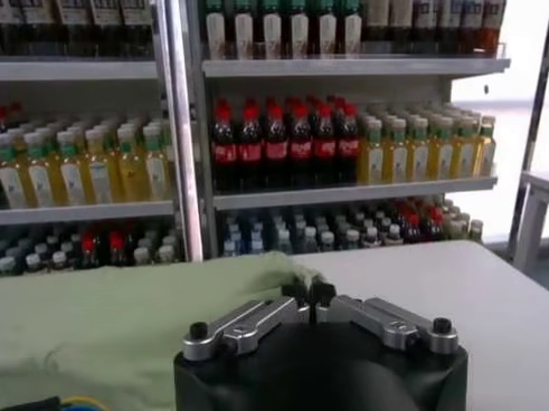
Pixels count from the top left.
Please report how much more distance separates the camera from point (503, 112) than from point (428, 38). A rough figure will do. 0.56 metres
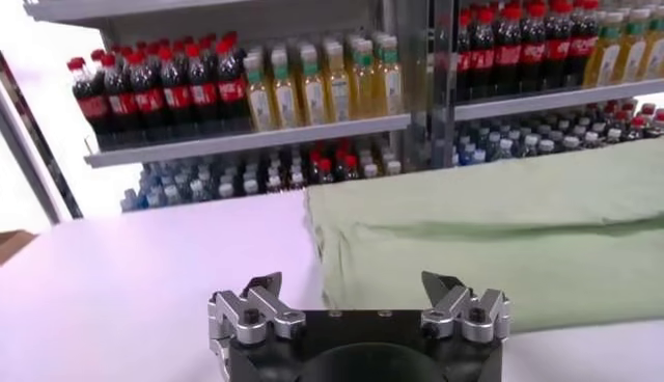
Please report how much more distance separates the camera from point (214, 182) than from point (653, 145). A rough figure will do. 0.61 metres
